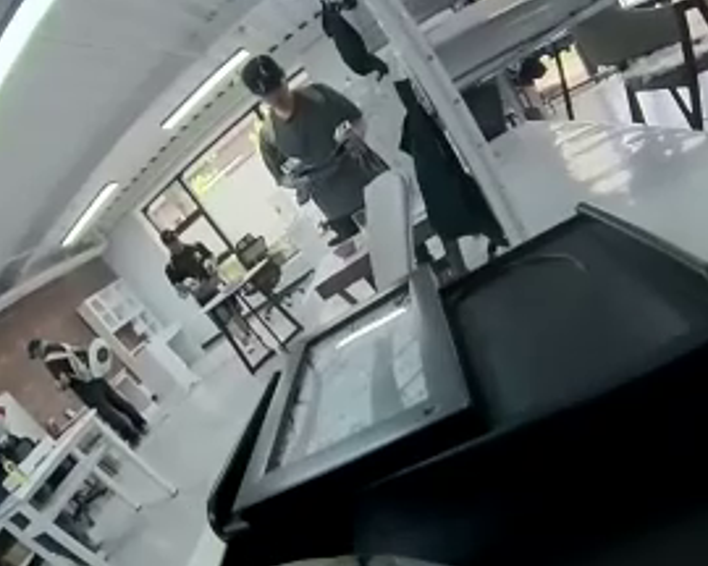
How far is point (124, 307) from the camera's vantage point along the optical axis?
477.6cm

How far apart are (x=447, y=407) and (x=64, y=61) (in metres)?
3.574

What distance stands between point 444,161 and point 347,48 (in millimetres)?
872

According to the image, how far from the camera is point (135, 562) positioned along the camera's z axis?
1.802 meters

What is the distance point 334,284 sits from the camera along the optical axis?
5.081 ft

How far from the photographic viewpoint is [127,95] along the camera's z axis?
11.539 feet

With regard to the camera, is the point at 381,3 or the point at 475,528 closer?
the point at 475,528

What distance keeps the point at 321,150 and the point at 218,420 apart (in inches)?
88.46

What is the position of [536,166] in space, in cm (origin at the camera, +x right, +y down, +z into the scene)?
(58.8, -40.0, 124.7)

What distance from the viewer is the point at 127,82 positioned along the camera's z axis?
10.940 feet

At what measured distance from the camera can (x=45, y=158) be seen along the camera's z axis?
3.275 metres

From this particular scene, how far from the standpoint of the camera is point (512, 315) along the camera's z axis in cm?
18.6

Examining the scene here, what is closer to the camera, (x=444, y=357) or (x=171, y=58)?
(x=444, y=357)

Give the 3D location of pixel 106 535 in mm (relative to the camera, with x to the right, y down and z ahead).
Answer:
(-1949, 1839, 2354)

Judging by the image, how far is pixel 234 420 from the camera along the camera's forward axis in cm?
279.0

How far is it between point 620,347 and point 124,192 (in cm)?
561.3

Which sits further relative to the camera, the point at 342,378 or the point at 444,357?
the point at 342,378

